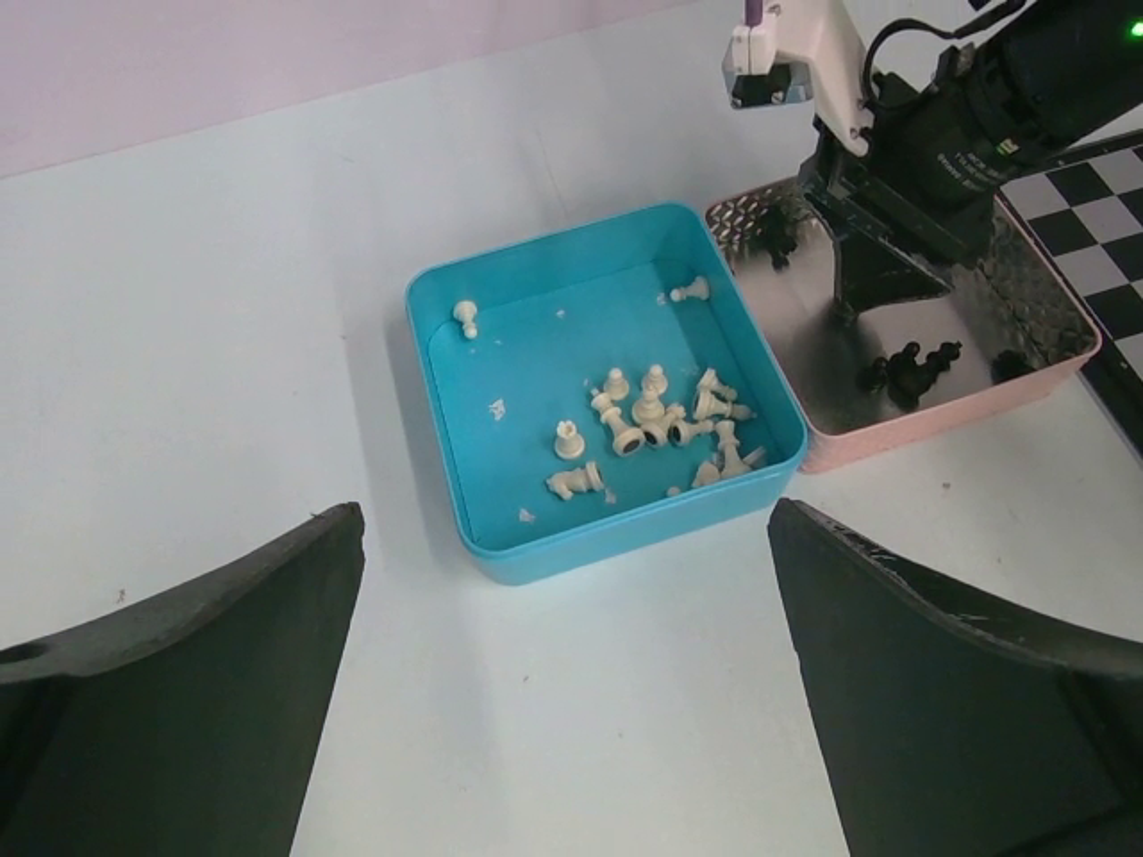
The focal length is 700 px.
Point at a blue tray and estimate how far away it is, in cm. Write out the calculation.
Location: (574, 304)
Edge pixels: (555, 233), (652, 542)
Span in pixels = sqrt((652 - 555)^2 + (542 - 233)^2) = 324 px
Real span ≈ 19.5 cm
Depth = focal length * real span / span in pixels = 700 * 19.5 / 324 = 42.1 cm
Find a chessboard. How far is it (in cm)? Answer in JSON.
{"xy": [1081, 206], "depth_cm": 44.8}
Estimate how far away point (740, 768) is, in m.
0.336
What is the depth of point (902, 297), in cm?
38.6
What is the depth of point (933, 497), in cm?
38.8
